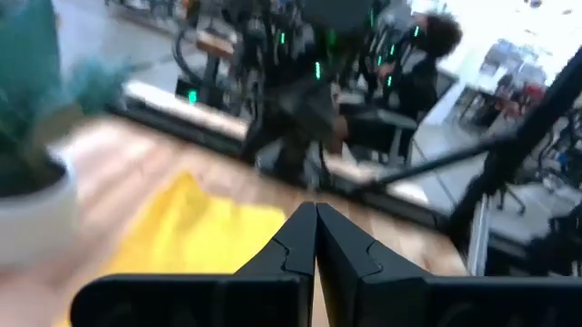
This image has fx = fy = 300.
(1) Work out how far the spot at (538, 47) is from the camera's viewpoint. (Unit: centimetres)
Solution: Roughly 402.6cm from the viewpoint.
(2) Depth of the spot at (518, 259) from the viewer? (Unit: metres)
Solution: That's 0.606m.
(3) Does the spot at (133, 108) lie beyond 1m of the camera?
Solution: Nope.
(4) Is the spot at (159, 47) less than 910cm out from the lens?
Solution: Yep.
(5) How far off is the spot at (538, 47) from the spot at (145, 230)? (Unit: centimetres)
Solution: Around 540.6cm.
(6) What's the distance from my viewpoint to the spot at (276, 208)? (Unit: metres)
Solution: It's roughly 0.486m from the lens.
